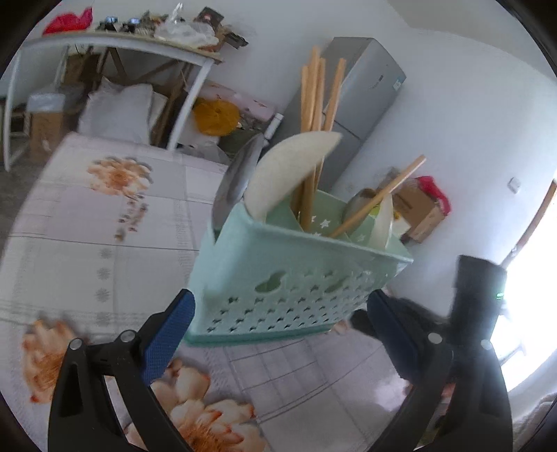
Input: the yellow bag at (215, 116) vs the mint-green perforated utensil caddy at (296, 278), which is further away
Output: yellow bag
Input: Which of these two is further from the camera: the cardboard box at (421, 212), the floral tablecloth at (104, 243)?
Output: cardboard box
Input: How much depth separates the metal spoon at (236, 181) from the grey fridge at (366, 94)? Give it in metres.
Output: 1.296
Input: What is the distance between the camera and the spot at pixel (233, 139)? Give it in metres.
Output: 1.661
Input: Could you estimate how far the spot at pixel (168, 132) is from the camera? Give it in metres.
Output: 1.252
